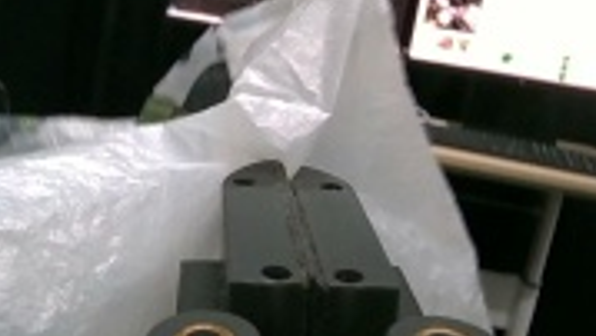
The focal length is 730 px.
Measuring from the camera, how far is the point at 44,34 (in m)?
1.793

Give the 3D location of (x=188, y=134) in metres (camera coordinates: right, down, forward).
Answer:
(-0.024, -0.007, 0.153)

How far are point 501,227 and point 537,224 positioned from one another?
106 millimetres

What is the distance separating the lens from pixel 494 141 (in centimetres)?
165.7

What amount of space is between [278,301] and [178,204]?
0.185 feet

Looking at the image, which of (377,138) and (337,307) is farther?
(377,138)

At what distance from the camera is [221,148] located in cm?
14.8

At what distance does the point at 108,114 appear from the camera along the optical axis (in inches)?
84.96

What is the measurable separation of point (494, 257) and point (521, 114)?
15.49 inches

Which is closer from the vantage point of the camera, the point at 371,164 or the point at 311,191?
the point at 311,191

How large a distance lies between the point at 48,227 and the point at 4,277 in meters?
0.012

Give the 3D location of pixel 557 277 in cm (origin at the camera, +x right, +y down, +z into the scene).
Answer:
(71.9, 30.9, 211.3)

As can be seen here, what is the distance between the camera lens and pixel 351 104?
163mm

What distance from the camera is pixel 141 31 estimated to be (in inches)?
83.01

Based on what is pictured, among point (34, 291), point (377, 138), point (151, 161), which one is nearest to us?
point (34, 291)

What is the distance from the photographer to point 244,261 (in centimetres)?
8.6

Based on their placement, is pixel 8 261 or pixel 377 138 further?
pixel 377 138

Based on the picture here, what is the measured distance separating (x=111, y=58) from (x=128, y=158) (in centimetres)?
207.6

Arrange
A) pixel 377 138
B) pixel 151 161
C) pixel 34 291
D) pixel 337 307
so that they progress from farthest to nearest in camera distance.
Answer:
1. pixel 377 138
2. pixel 151 161
3. pixel 34 291
4. pixel 337 307

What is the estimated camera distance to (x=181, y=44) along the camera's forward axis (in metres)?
2.108

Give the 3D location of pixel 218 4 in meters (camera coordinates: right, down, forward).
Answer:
(-0.206, -0.413, 1.826)

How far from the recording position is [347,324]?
0.270 ft
